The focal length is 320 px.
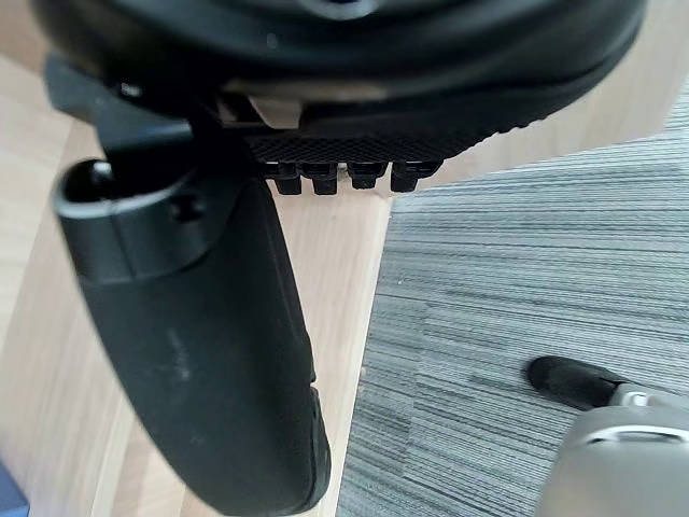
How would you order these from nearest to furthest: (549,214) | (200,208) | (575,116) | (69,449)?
1. (200,208)
2. (69,449)
3. (575,116)
4. (549,214)

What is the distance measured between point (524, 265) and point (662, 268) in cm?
18.2

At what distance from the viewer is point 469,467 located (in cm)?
54.6

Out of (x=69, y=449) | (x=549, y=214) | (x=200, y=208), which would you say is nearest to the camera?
(x=200, y=208)

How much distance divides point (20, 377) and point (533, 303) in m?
0.704

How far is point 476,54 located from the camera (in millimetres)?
44

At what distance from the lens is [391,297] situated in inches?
27.07

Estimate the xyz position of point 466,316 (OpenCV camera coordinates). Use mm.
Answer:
(216, 101, 603)

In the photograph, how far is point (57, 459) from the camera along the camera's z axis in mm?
282

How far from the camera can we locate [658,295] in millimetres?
474

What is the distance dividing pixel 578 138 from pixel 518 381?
1.276 feet

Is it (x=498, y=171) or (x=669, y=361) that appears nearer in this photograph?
(x=669, y=361)

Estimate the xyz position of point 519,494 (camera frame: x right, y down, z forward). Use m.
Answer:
(0.262, 0.361, 0.503)

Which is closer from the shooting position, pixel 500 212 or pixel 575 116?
pixel 575 116

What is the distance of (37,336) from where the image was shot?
35.4 centimetres

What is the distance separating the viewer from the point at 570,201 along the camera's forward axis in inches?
22.07

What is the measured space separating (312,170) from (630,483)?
23.6cm

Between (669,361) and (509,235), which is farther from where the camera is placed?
(509,235)

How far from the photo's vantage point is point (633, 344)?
476 mm

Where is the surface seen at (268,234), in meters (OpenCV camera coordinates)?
(-0.015, -0.005, 0.062)

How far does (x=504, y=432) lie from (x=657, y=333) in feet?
0.875

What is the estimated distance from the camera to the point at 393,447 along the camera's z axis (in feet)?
2.029

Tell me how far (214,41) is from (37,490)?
0.440m
